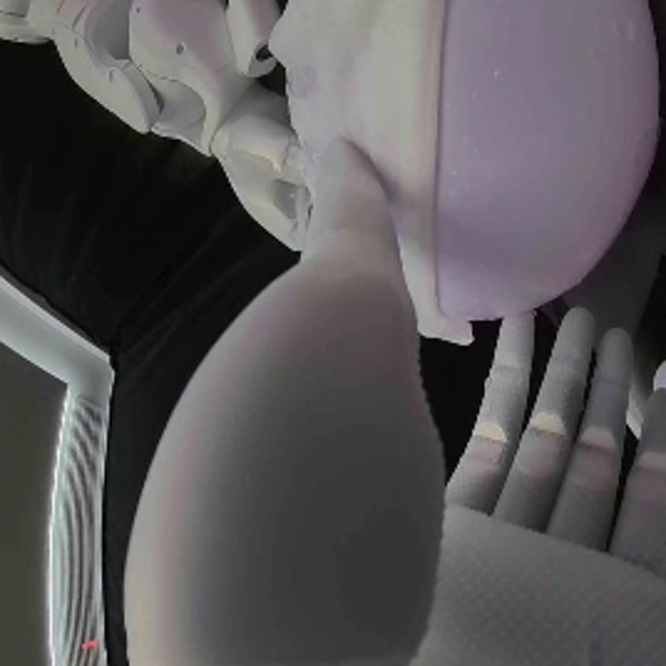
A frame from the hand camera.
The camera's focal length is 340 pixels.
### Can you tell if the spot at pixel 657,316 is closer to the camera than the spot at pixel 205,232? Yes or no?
yes

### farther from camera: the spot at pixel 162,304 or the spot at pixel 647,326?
spot at pixel 162,304

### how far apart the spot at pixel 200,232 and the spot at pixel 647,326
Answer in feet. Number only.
4.7

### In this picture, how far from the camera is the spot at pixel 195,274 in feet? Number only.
4.4

